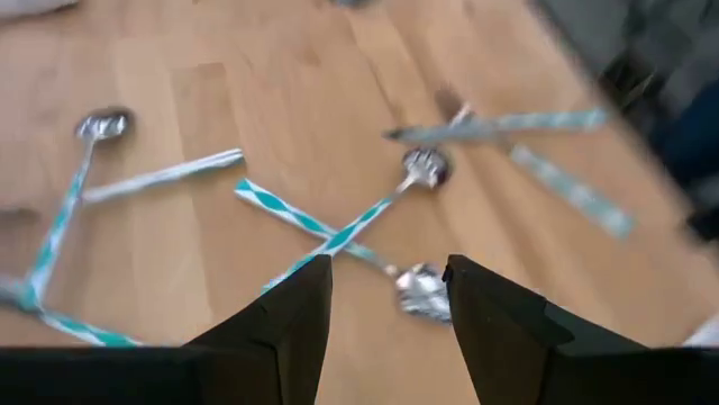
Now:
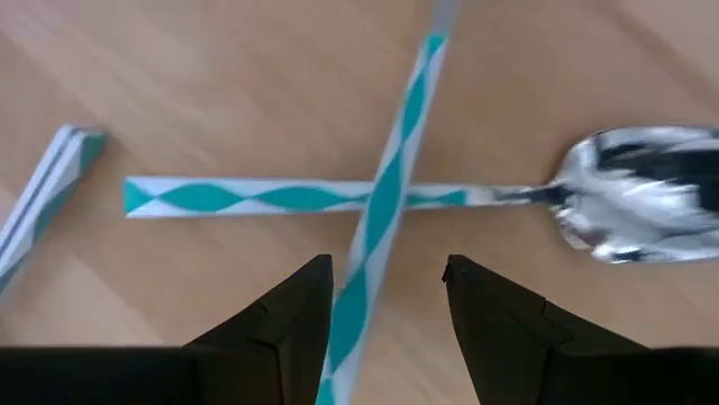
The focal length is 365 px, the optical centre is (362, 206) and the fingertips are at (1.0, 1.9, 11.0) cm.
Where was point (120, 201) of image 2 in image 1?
[236, 184]
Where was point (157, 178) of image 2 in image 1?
[255, 184]
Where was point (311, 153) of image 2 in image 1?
[319, 208]
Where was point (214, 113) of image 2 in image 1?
[292, 177]
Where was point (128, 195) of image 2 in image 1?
[241, 182]
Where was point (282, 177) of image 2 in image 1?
[303, 210]
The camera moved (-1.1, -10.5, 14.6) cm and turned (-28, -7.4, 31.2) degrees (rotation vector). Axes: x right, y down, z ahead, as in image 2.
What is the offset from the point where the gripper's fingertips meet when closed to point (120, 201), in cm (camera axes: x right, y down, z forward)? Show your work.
In image 1: (236, 184)
Lens distortion: small
Without the rotation = (236, 184) rotated by (28, 7.4, -31.2) degrees = (232, 65)
Shift in y = 65 - 201 = -136 px
Pixels from centre = 65 - 206 = -141 px
Depth = (focal length × move down - pixels from centre × move ahead) / shift = (365 × (-10.5) - (-141) × 14.6) / (-136) = (-3832.5 - (-2058.6)) / (-136) = -1773.9 / (-136) = 13.0 cm
Right of the camera = (x - centre x) × depth / focal length = (120 - 362) × 13.0 / 365 = -8.6 cm
Down from the camera = (y - centre y) × depth / focal length = (201 - 206) × 13.0 / 365 = -0.2 cm
Offset = (right, down, depth) - fingertips = (-8.6, -0.2, 13.0) - (1.0, 1.9, 11.0) = (-9.6, -2.1, 2.0) cm
If I closed now, would that point be between the fingertips? no
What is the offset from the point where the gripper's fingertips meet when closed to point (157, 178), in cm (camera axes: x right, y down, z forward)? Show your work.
In image 1: (255, 184)
Lens distortion: small
Without the rotation = (255, 184) rotated by (28, 7.4, -31.2) degrees = (247, 53)
Shift in y = 53 - 178 = -125 px
Pixels from centre = 53 - 206 = -153 px
Depth = (focal length × move down - pixels from centre × move ahead) / shift = (365 × (-10.5) - (-153) × 14.6) / (-125) = (-3832.5 - (-2233.8)) / (-125) = -1598.7 / (-125) = 12.8 cm
Right of the camera = (x - centre x) × depth / focal length = (157 - 362) × 12.8 / 365 = -7.2 cm
Down from the camera = (y - centre y) × depth / focal length = (178 - 206) × 12.8 / 365 = -1.0 cm
Offset = (right, down, depth) - fingertips = (-7.2, -1.0, 12.8) - (1.0, 1.9, 11.0) = (-8.2, -2.9, 1.8) cm
If I closed now, would that point be between the fingertips? no
